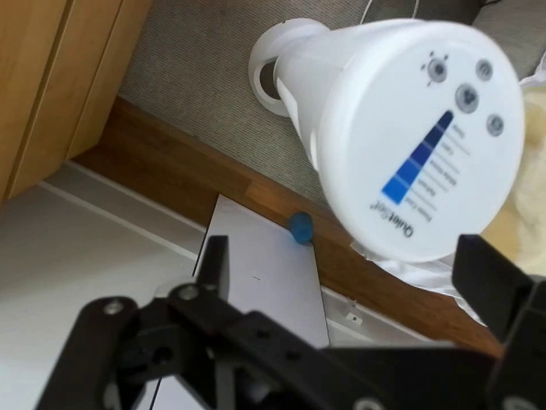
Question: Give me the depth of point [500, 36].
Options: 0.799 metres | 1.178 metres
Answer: 0.799 metres

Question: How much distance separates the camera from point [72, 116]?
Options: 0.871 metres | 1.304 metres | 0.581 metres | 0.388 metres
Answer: 0.871 metres

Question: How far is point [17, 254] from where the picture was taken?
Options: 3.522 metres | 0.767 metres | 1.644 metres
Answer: 0.767 metres

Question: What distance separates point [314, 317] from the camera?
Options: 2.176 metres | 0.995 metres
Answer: 0.995 metres

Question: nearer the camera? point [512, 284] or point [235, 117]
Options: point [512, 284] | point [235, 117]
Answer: point [512, 284]

